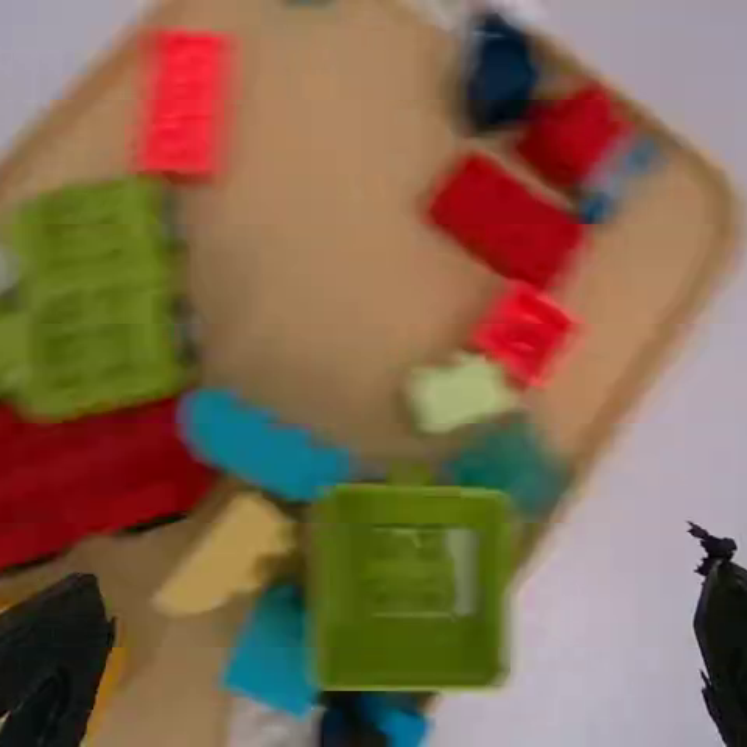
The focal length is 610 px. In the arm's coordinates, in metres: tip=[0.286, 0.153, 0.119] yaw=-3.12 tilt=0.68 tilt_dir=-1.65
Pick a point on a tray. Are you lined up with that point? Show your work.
Tray: pixel (318, 187)
Going straight down, the gripper lands at: (374, 550)
Error right in the image ≈ -0.024 m
Error up in the image ≈ 0.152 m
Image right, in the arm's axes = (cos(yaw), sin(yaw)) = (cos(-3.12), sin(-3.12)) = (-1.000, -0.022)
Image up, in the arm's axes = (-sin(yaw), cos(yaw)) = (0.022, -1.000)
Move = error right * image right + error up * image up = -0.024 * (-1.000, -0.022) + 0.152 * (0.022, -1.000) = (0.027, -0.151) m
New position = tip + move = (0.286, 0.153) + (0.027, -0.151) = (0.313, 0.002) m
Distance to move = sqrt(0.027^2 + (-0.151)^2) = 0.153 m
Lined up (within 0.02 m)? 0.153 >= 0.02, so no
